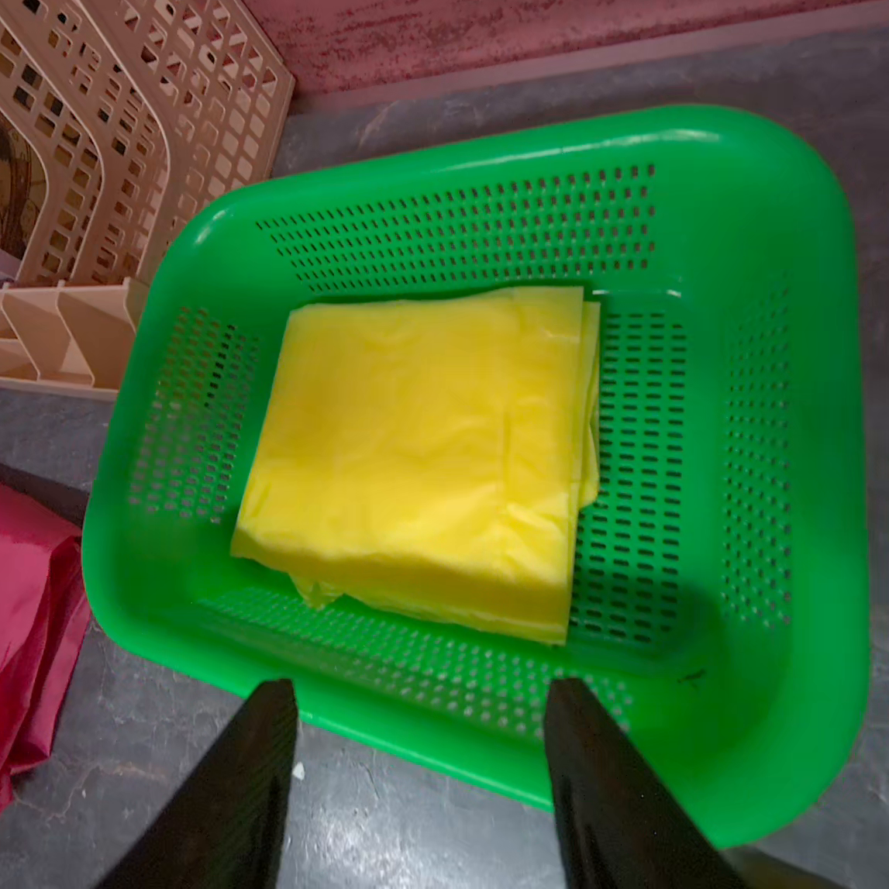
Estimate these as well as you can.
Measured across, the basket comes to 269 mm.
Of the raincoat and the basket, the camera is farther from the raincoat.
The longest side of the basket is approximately 383 mm.
